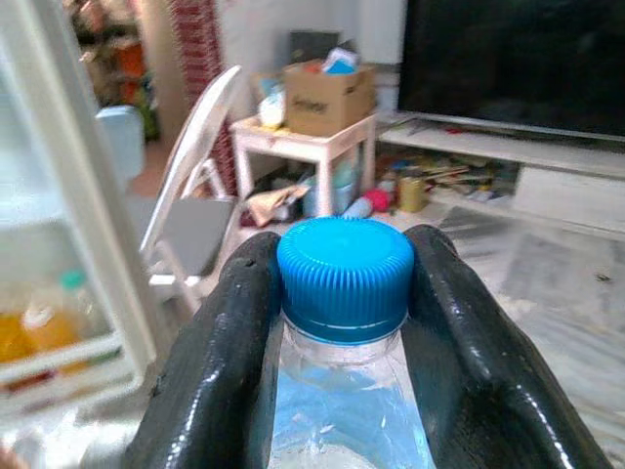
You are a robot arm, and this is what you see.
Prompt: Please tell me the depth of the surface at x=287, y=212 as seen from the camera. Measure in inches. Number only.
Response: 64.4

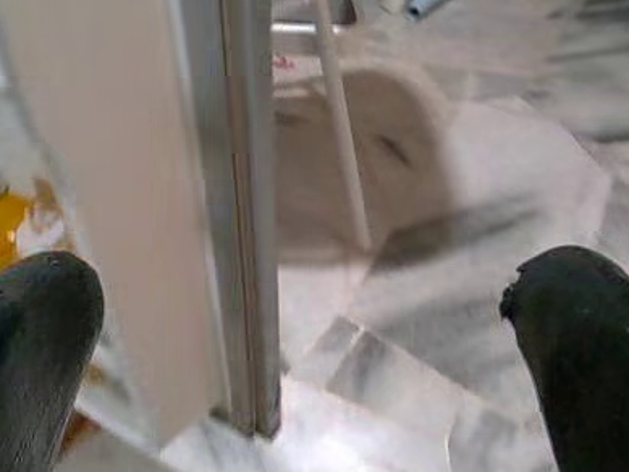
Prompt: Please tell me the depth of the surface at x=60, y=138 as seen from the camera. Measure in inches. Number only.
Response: 12.8

